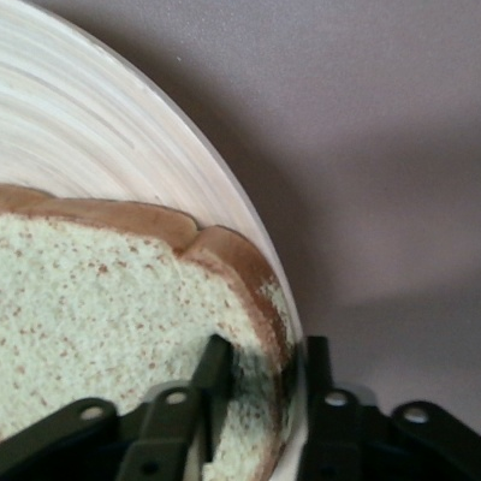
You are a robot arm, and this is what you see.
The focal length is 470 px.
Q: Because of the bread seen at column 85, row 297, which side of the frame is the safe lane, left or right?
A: right
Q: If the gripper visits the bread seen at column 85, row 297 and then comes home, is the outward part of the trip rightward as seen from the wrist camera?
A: no
